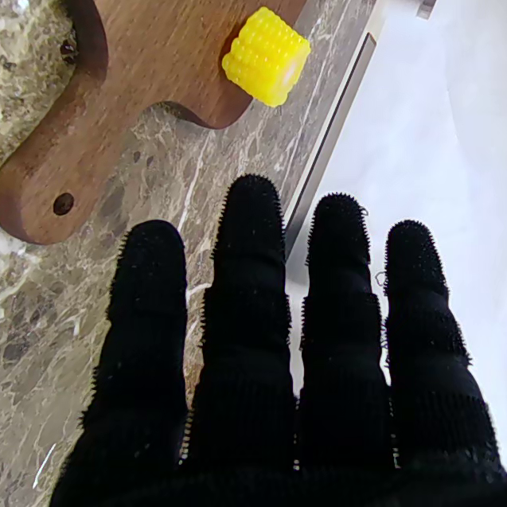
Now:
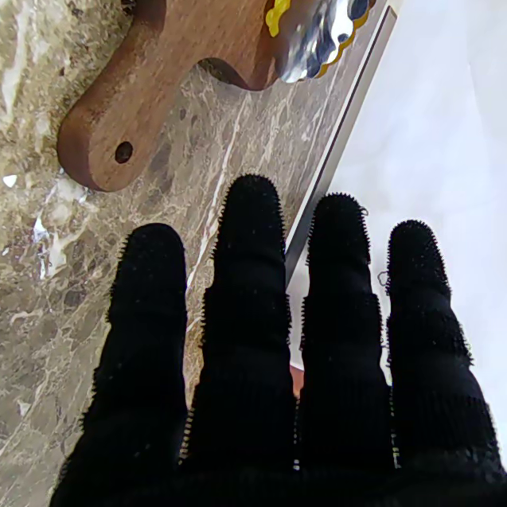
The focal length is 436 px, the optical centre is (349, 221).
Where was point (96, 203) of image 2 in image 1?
[38, 253]
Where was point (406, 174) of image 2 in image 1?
[385, 201]
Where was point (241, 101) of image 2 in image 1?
[204, 138]
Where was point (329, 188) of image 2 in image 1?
[310, 208]
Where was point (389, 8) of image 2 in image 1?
[368, 35]
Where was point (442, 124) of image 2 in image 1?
[421, 150]
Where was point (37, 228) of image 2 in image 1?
out of view
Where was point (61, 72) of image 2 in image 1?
out of view
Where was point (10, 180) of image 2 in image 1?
out of view
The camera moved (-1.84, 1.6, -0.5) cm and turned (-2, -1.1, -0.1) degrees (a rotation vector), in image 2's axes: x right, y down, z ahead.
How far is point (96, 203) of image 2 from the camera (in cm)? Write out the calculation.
In image 1: (38, 253)
Lens distortion: small
Without the rotation = (38, 253) rotated by (2, 1.1, 0.1) degrees = (51, 237)
Parallax in x = 51 − 96 = -45 px
Pixels from centre = 51 − 349 = -298 px
Depth = (focal length × move right − pixels from centre × move ahead) ÷ parallax = (436 × (-1.84) − (-298) × (-0.5)) ÷ (-45) = (-802.24 − 149) ÷ (-45) = -951.24 ÷ (-45) = 21.1 cm
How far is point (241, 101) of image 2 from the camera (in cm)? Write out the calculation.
In image 1: (204, 138)
Lens distortion: small
Without the rotation = (204, 138) rotated by (2, 1.1, 0.1) degrees = (212, 122)
Parallax in x = 212 − 241 = -29 px
Pixels from centre = 212 − 349 = -137 px
Depth = (focal length × move right − pixels from centre × move ahead) ÷ parallax = (436 × (-1.84) − (-137) × (-0.5)) ÷ (-29) = (-802.24 − 68.5) ÷ (-29) = -870.74 ÷ (-29) = 30.0 cm
